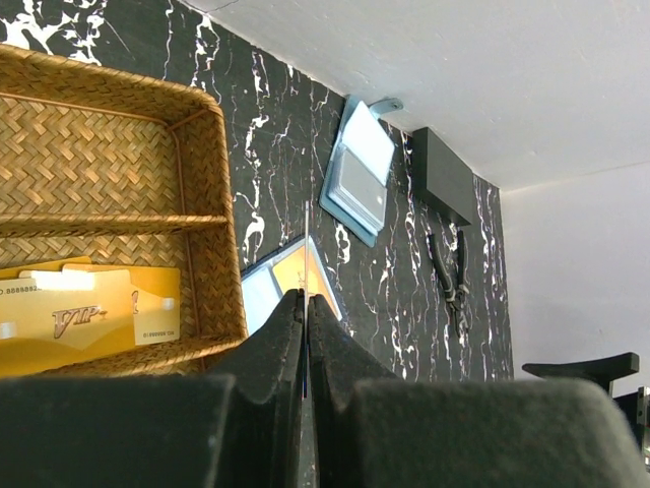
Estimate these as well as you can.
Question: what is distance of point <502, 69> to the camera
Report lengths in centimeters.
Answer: Looks like 50.5cm.

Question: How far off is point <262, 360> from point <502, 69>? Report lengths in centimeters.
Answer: Just about 52.1cm.

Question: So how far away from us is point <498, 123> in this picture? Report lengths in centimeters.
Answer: Close to 64.7cm.

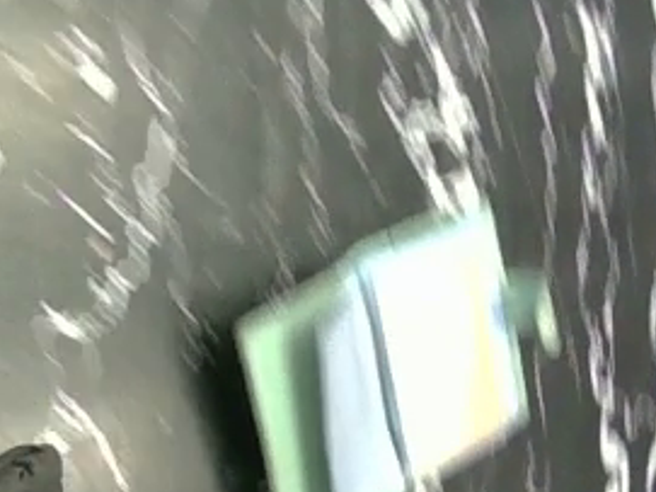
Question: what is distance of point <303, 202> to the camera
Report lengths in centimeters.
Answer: Looks like 40.9cm.

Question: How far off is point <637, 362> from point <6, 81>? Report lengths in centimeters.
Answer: Just about 35.8cm.

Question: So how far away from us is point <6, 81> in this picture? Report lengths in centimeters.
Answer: Close to 33.7cm.

